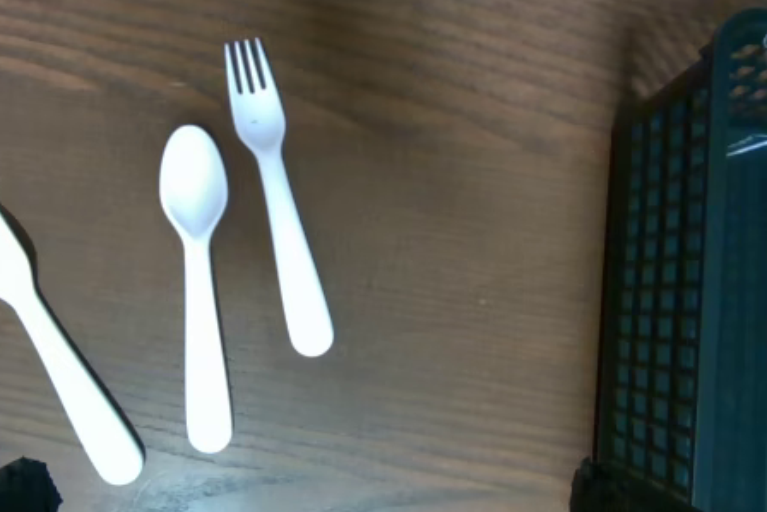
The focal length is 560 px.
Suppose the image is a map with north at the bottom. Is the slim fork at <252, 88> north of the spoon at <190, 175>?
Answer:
no
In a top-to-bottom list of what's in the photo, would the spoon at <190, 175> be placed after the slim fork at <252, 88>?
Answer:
yes
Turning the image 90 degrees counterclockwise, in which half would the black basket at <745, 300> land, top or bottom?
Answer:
top
